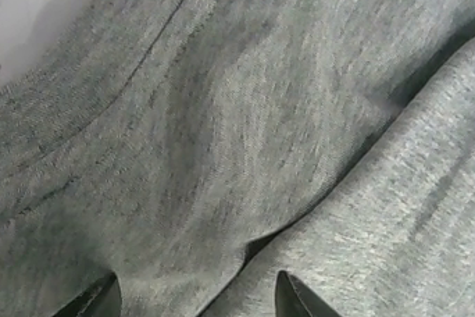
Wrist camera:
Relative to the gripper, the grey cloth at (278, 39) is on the right.
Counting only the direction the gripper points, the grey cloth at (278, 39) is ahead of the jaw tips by 49 mm.
